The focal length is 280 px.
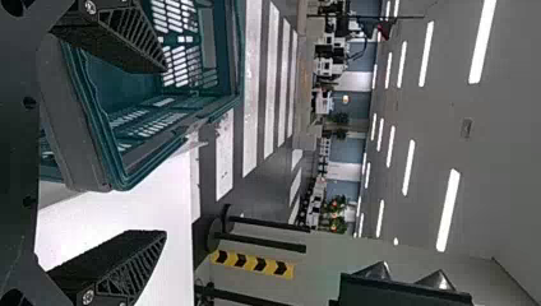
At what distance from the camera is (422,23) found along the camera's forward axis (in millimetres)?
6040

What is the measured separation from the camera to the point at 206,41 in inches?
18.22

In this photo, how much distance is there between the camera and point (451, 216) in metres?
3.733

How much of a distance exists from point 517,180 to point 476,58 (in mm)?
1741

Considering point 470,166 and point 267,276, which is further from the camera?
point 470,166

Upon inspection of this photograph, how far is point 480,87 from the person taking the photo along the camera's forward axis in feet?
10.911

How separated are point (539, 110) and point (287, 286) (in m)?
2.626

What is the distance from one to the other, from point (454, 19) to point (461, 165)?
2.394 metres

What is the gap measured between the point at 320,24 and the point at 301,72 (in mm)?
1124

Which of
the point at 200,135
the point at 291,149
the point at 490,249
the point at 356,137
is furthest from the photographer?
the point at 356,137

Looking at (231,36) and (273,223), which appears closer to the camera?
(231,36)

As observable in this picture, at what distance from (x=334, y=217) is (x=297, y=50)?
6.875 meters

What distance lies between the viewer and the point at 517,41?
270.3 centimetres

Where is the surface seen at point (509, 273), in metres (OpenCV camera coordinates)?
(2.157, 1.102, 2.478)

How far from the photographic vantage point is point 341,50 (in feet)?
29.524

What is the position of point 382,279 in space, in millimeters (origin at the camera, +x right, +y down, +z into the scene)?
(660, 761, 1628)

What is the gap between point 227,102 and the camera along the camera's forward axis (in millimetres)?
423

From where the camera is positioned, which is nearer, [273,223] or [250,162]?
[273,223]

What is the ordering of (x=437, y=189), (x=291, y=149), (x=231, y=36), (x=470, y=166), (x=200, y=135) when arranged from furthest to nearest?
(x=291, y=149), (x=437, y=189), (x=470, y=166), (x=200, y=135), (x=231, y=36)

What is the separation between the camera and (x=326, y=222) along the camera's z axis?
1072.0 cm

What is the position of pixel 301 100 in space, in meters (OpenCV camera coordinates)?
(0.768, -1.279, 6.851)

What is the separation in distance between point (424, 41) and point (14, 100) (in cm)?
703.8

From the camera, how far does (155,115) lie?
382mm
